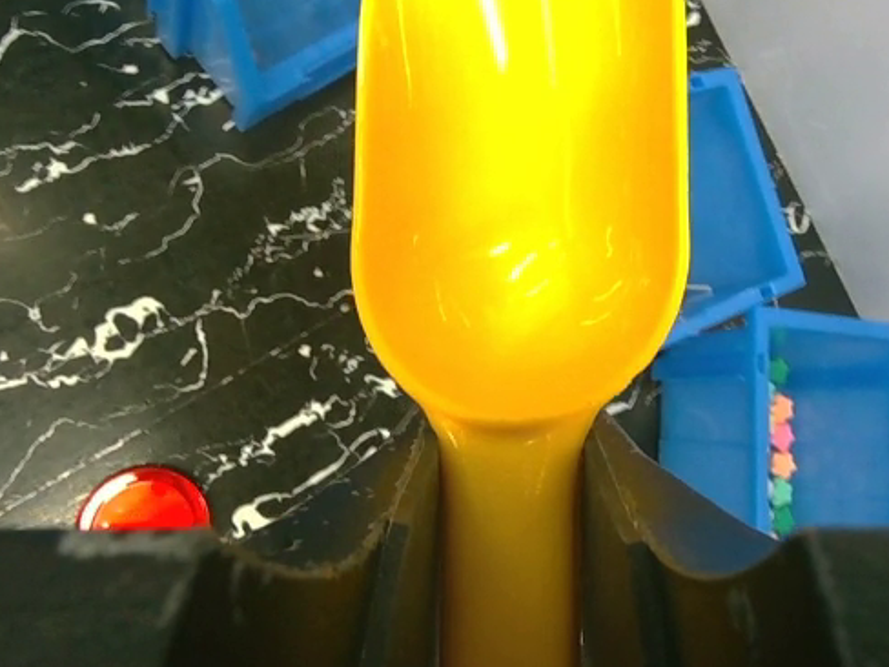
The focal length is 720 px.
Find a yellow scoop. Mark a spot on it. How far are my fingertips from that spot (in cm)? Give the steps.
Where the fingertips would meet: at (510, 409), depth ≈ 14.9 cm
Yellow scoop: at (518, 243), depth ≈ 12.3 cm
Ahead = object depth - fingertip depth = 12.3 - 14.9 = -2.6 cm
Right of the fingertips ≈ 0.2 cm
Down from the fingertips ≈ -3.2 cm
Total distance = sqrt(ahead^2 + right^2 + down^2) = sqrt((-2.6)^2 + 0.2^2 + (-3.2)^2) = 4.1 cm
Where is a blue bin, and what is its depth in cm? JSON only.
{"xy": [853, 480], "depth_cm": 53.8}
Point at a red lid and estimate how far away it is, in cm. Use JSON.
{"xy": [144, 498], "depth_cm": 37.8}
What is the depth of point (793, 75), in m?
0.590
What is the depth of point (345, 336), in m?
0.444
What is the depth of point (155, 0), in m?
0.385
